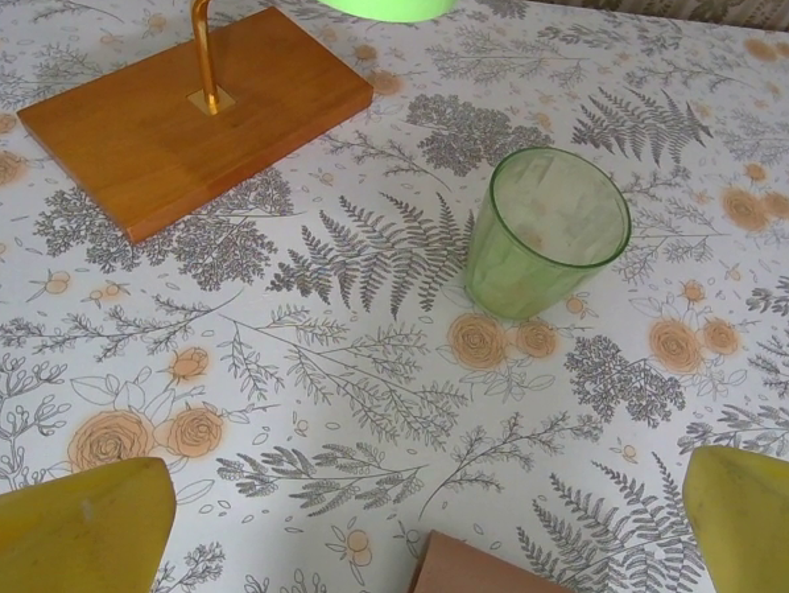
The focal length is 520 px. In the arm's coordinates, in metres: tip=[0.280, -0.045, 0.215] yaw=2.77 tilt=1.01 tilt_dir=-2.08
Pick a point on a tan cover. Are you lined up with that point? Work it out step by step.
Tan cover: pixel (455, 573)
Spot straight below the gripper: (347, 558)
Offset right in the picture ≈ 0.051 m
Offset up in the picture ≈ -0.008 m
Picture right, in the arm's axes = (cos(yaw), sin(yaw)) = (cos(2.77), sin(2.77)) = (-0.932, 0.363)
Picture up, in the arm's axes = (-sin(yaw), cos(yaw)) = (-0.363, -0.932)
Move = offset right × picture right + offset up × picture up = 0.051 × (-0.932, 0.363) + (-0.008) × (-0.363, -0.932) = (-0.045, 0.026) m
Goal = tip + move = (0.280, -0.045) + (-0.045, 0.026) = (0.235, -0.019) m
Length of the move = √((-0.045)² + 0.026²) = 0.052 m
Lined up (within 0.02 m)? 0.052 ≥ 0.02, so no
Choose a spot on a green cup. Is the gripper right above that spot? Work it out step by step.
Green cup: pixel (552, 226)
Spot straight below the gripper: (347, 558)
Offset right in the picture ≈ 0.118 m
Offset up in the picture ≈ 0.191 m
Picture right, in the arm's axes = (cos(yaw), sin(yaw)) = (cos(2.77), sin(2.77)) = (-0.932, 0.363)
Picture up, in the arm's axes = (-sin(yaw), cos(yaw)) = (-0.363, -0.932)
Move = offset right × picture right + offset up × picture up = 0.118 × (-0.932, 0.363) + 0.191 × (-0.363, -0.932) = (-0.179, -0.135) m
Goal = tip + move = (0.280, -0.045) + (-0.179, -0.135) = (0.101, -0.180) m
Length of the move = √((-0.179)² + (-0.135)²) = 0.224 m
Lined up (within 0.02 m)? 0.224 ≥ 0.02, so no
